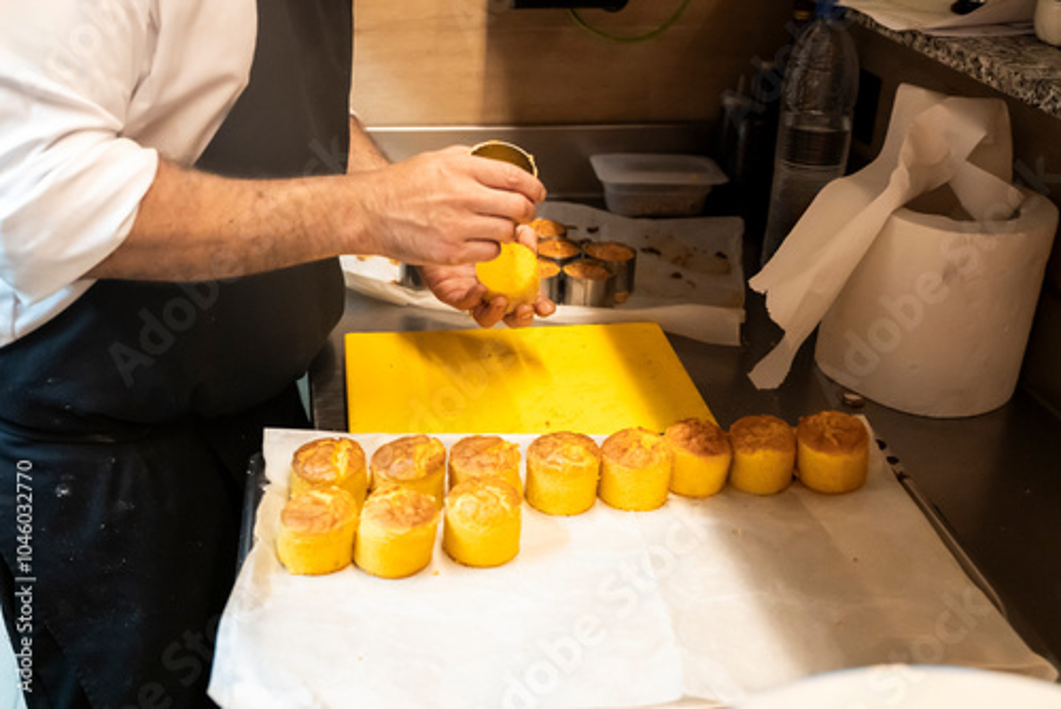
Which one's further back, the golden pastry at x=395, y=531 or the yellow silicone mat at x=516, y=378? yellow silicone mat
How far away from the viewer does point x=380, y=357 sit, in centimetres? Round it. 163
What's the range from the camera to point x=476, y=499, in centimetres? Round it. 132
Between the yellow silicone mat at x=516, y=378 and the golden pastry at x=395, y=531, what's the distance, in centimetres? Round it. 37
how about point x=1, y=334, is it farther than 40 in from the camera Yep
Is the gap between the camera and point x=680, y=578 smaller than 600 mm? Nope
